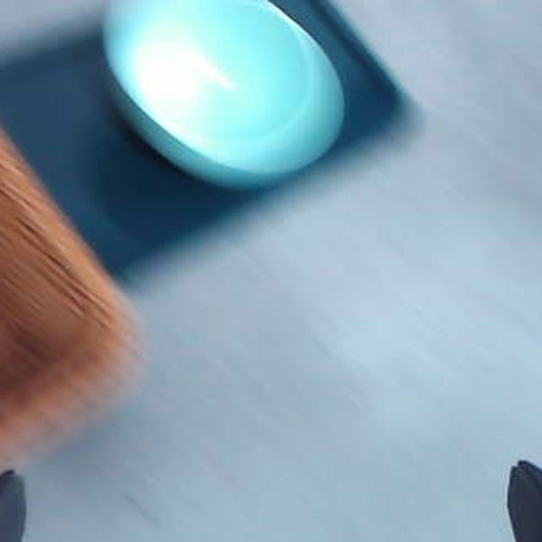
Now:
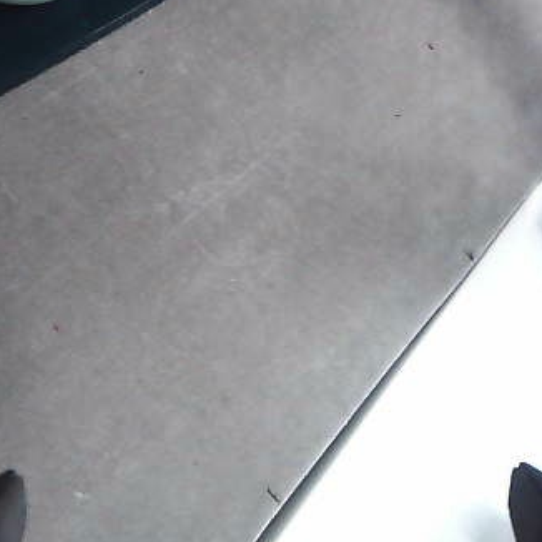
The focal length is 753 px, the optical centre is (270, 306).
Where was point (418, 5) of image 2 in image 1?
out of view
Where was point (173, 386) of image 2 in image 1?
out of view
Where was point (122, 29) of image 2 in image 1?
[306, 197]
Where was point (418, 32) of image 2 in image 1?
out of view
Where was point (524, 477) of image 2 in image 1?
on the gripper
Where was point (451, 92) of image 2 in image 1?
out of view
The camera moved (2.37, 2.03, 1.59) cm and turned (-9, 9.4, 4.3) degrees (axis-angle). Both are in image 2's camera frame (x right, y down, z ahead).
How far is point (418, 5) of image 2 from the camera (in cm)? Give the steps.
Same point in image 1: out of view, so can't triangulate
Estimated depth: about 56.0 cm
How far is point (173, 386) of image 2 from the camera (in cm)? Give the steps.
Same point in image 1: out of view, so can't triangulate
Estimated depth: about 38.8 cm
